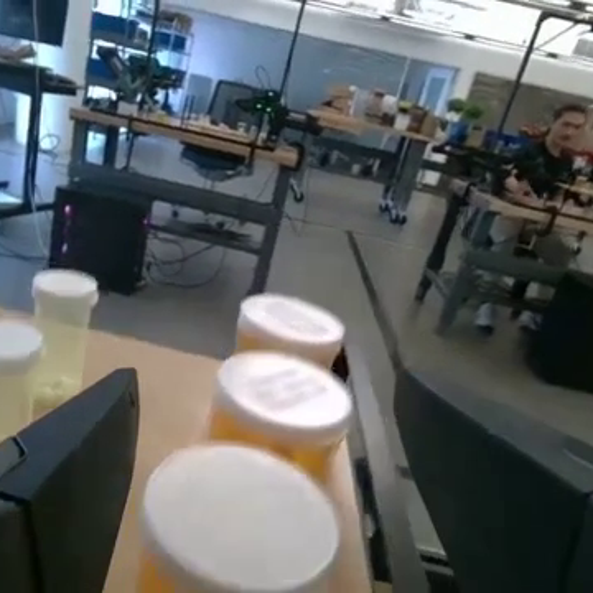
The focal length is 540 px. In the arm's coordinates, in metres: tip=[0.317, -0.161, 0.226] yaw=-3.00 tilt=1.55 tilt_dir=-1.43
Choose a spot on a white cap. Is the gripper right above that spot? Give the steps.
White cap: pixel (238, 516)
Spot straight below the gripper: (246, 512)
Error right in the picture ≈ -0.002 m
Error up in the picture ≈ -0.002 m
Picture right, in the arm's axes = (cos(yaw), sin(yaw)) = (cos(-3.00), sin(-3.00)) = (-0.990, -0.141)
Picture up, in the arm's axes = (-sin(yaw), cos(yaw)) = (0.141, -0.990)
Move = error right × picture right + error up × picture up = -0.002 × (-0.990, -0.141) + (-0.002) × (0.141, -0.990) = (0.002, 0.002) m
Target = tip + move = (0.317, -0.161) + (0.002, 0.002) = (0.319, -0.159) m
Distance to move = √(0.002² + 0.002²) = 0.003 m
Lined up (within 0.02 m)? 0.003 < 0.02, so yes
